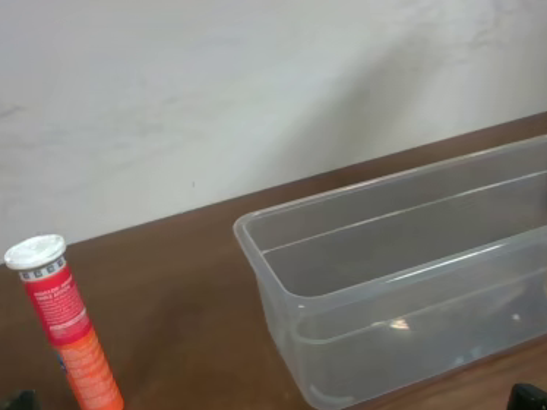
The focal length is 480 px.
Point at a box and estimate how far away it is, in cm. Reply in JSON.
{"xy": [375, 325], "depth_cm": 28.5}
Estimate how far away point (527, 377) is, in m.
0.317
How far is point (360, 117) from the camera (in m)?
0.703
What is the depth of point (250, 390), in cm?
34.4
